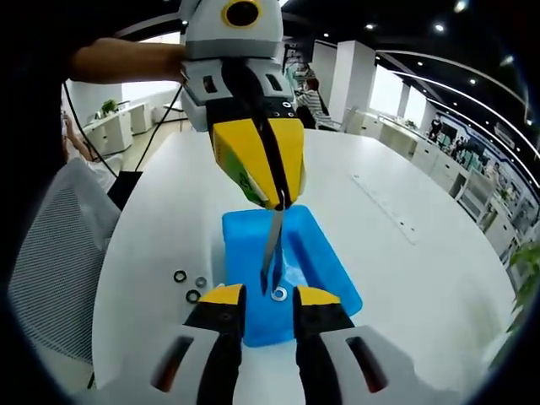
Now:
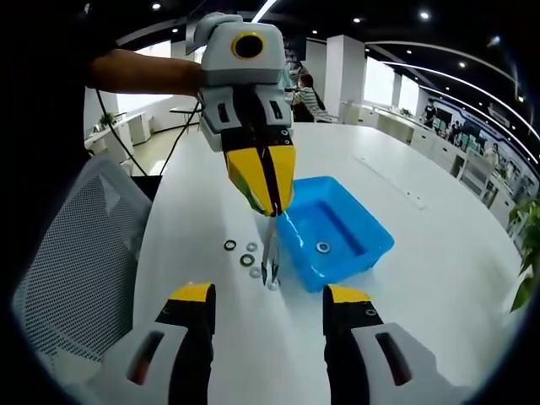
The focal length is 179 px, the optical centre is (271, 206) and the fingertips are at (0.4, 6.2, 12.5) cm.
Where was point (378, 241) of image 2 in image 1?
[344, 295]
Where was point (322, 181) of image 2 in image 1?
[295, 211]
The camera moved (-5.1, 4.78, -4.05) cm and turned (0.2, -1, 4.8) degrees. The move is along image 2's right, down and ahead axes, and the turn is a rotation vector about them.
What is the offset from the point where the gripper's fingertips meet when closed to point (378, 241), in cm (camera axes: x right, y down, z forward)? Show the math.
Match in image 1: (344, 295)
Lens distortion: too large to triangulate
Depth ≈ 20.6 cm
Right of the camera ≈ 14.4 cm
Down from the camera ≈ 4.8 cm
Offset = (right, down, depth) - fingertips = (14.4, 4.8, 20.6) - (0.4, 6.2, 12.5) = (14.0, -1.4, 8.1) cm
If I closed now, would that point be between the fingertips? no
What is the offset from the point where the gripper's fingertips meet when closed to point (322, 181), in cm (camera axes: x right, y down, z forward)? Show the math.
Match in image 1: (295, 211)
Lens distortion: small
Corrected for the turn = (295, 211) rotated by (-0.2, 1, -4.8) degrees = (299, 209)
Shift in y = 209 - 181 = 28 px
Pixels from centre = 209 - 206 = 3 px
Depth = (focal length × move down - pixels from centre × move ahead) / shift = (179 × 4.78 - 3 × (-4.05)) / 28 = (855.62 - (-12.15)) / 28 = 867.77 / 28 = 31.0 cm
Right of the camera ≈ 9.3 cm
Down from the camera ≈ -4.4 cm
Offset = (right, down, depth) - fingertips = (9.3, -4.4, 31.0) - (0.4, 6.2, 12.5) = (8.9, -10.6, 18.5) cm
If I closed now, would that point be between the fingertips? no
